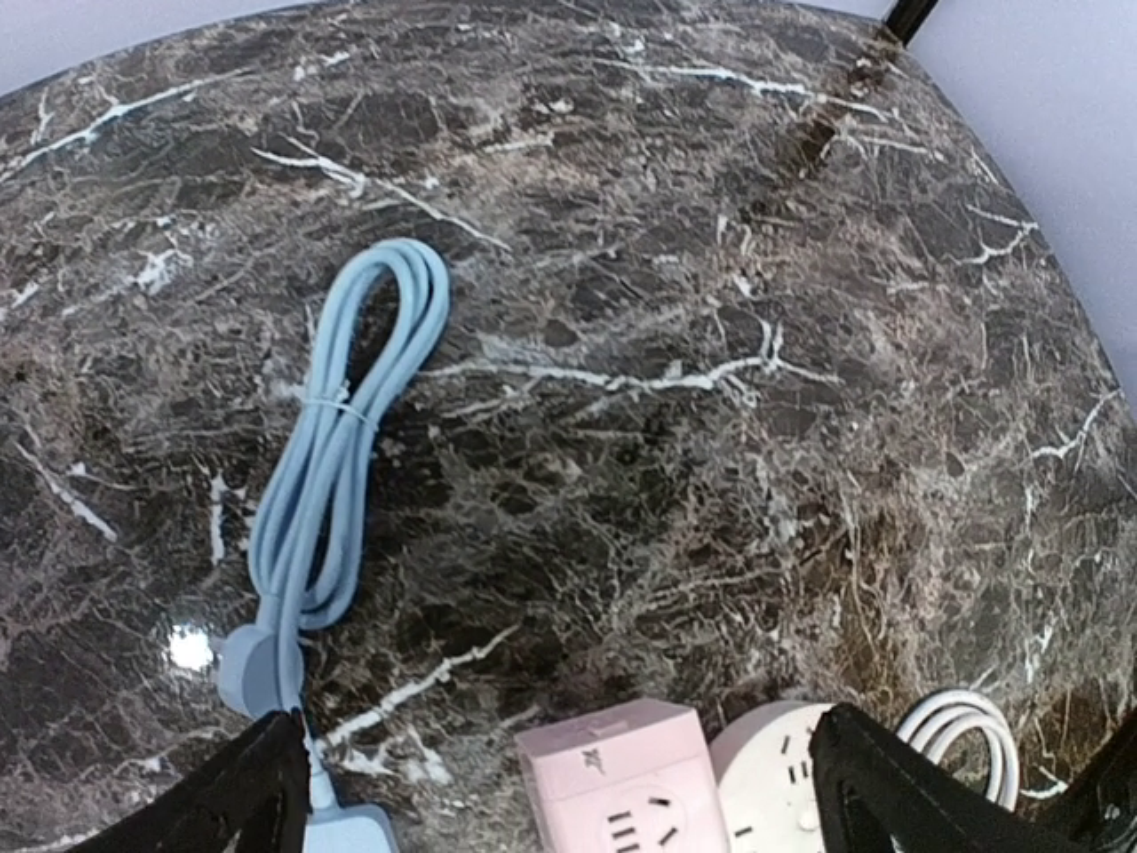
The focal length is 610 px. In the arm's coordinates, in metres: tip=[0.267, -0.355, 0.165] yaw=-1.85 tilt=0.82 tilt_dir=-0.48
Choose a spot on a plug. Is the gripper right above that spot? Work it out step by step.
Plug: pixel (617, 777)
Spot straight below the gripper: (488, 698)
Error right in the image: about 0.036 m
Error up in the image: about -0.024 m
Image right, in the arm's axes = (cos(yaw), sin(yaw)) = (cos(-1.85), sin(-1.85)) = (-0.276, -0.961)
Image up, in the arm's axes = (-sin(yaw), cos(yaw)) = (0.961, -0.276)
Move = error right * image right + error up * image up = 0.036 * (-0.276, -0.961) + (-0.024) * (0.961, -0.276) = (-0.033, -0.028) m
Target = tip + move = (0.267, -0.355) + (-0.033, -0.028) = (0.234, -0.383) m
Distance to move = sqrt((-0.033)^2 + (-0.028)^2) = 0.043 m
Lined up (within 0.02 m)? 0.043 >= 0.02, so no
